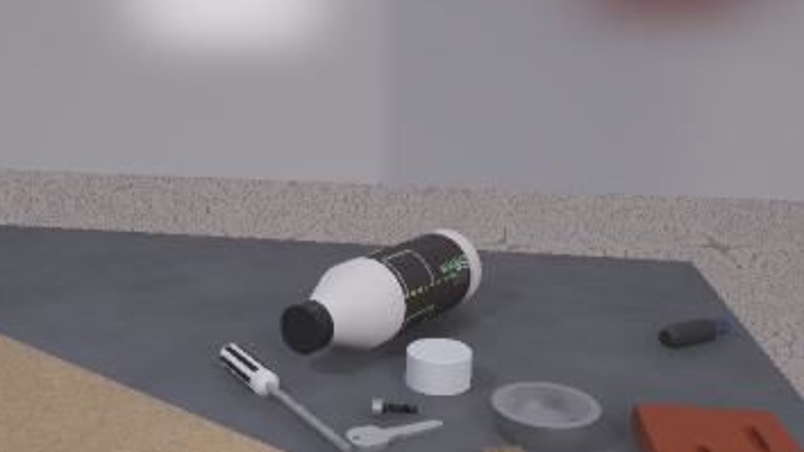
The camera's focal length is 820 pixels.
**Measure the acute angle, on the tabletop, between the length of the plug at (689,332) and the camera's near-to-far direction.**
59 degrees.

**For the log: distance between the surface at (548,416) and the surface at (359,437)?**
10 centimeters.

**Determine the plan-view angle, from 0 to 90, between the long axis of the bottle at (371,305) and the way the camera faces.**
32 degrees.

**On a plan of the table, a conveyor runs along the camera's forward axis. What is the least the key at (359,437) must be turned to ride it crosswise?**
27 degrees.

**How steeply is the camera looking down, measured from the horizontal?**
13 degrees.

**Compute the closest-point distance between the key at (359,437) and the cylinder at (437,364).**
3 centimeters.

